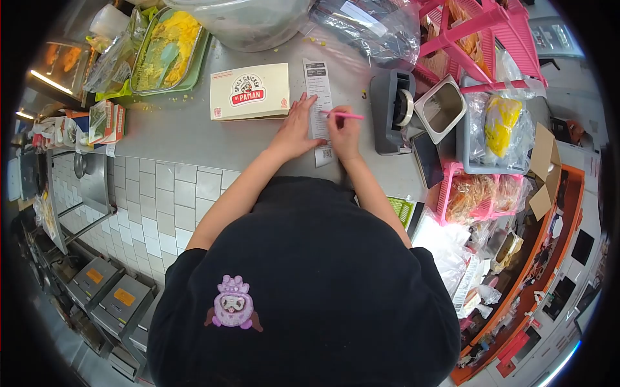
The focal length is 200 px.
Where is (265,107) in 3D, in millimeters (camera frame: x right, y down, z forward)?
(-92, -171, 361)

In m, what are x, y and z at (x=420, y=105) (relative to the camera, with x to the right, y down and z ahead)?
(0.238, -0.194, 0.359)

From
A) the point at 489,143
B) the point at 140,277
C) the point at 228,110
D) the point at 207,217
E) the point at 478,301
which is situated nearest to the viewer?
the point at 207,217

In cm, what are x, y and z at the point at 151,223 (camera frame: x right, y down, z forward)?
(-128.9, 24.3, 119.4)

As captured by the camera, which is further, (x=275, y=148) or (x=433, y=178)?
(x=433, y=178)

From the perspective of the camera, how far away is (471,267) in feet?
1.633

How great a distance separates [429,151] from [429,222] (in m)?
0.209

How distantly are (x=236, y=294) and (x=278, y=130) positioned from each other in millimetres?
366

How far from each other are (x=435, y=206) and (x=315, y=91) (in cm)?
49.6

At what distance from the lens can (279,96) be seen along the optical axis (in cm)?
35.9

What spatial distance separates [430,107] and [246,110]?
1.561 feet

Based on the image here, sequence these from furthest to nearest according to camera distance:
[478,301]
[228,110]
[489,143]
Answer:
[478,301] > [489,143] > [228,110]

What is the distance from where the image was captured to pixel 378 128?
44.3cm

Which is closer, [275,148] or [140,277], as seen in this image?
[275,148]

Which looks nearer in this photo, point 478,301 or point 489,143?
point 489,143

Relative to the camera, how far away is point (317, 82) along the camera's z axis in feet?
1.363

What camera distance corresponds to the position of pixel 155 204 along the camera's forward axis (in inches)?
45.95

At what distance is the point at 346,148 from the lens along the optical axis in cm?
40.7

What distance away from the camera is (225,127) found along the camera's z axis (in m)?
0.430

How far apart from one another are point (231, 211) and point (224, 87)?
25.7 cm

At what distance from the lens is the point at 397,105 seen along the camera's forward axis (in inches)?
14.66

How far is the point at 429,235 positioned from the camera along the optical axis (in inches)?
20.69

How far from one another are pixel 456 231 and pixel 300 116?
0.631 m
